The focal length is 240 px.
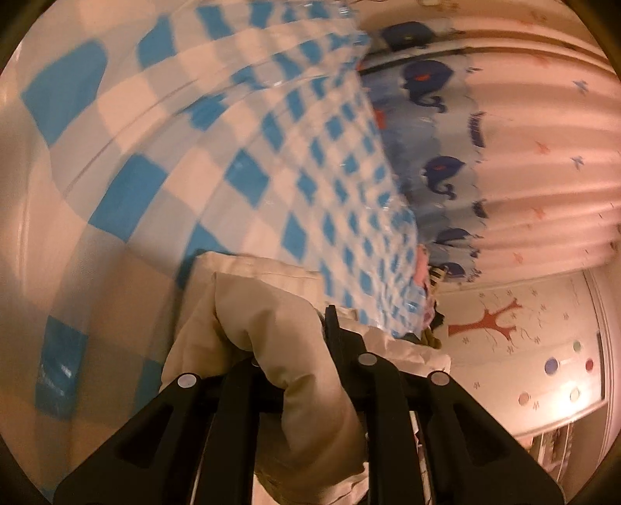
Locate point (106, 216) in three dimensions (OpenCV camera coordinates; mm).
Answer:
(-114, -21, 97)

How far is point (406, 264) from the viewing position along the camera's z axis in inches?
36.66

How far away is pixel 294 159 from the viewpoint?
35.8 cm

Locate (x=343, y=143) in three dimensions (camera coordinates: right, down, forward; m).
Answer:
(0.085, -0.266, 0.529)

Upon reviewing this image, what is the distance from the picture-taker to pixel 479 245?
1233 millimetres

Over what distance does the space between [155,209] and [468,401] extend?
186 millimetres

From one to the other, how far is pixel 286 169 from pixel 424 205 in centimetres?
98.5

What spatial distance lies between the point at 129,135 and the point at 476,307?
216.4cm

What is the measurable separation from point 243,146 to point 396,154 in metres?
0.886

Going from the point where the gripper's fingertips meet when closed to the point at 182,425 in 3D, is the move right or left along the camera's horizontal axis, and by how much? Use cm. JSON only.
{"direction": "left", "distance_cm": 3.4}

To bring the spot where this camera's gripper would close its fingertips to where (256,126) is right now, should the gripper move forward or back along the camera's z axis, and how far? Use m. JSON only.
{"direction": "forward", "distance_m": 0.134}

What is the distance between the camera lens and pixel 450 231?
3.588ft

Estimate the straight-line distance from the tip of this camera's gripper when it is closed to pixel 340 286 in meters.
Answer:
0.338

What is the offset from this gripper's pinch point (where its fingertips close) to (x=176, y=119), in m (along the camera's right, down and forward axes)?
(-0.102, -0.138, 0.013)

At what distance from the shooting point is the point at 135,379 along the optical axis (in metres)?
0.100

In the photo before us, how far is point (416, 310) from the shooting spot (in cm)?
111.5

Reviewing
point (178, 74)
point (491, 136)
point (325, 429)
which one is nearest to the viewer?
point (325, 429)

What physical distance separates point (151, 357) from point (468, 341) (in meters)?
2.019

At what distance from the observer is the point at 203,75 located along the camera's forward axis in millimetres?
164

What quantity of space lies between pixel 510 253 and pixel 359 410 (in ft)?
5.757

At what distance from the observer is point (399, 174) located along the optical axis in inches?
39.55

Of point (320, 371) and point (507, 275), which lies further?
point (507, 275)

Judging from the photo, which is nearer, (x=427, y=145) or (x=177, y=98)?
(x=177, y=98)

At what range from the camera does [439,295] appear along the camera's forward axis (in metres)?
1.798

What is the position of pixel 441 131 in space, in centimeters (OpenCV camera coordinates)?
(54.6, -50.1, 77.2)

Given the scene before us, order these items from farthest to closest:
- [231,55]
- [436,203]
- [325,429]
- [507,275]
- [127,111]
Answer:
[507,275] → [436,203] → [231,55] → [127,111] → [325,429]

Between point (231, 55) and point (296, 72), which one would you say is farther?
point (296, 72)
